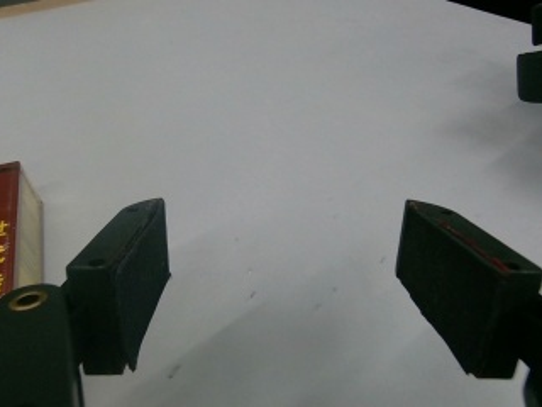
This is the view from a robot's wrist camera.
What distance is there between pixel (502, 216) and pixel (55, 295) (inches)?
7.0
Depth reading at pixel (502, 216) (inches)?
6.7
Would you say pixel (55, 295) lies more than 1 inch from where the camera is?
yep
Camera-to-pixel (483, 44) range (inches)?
11.9
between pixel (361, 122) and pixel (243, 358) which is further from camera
pixel (361, 122)
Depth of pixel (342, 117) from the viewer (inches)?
8.5
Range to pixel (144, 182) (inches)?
6.6
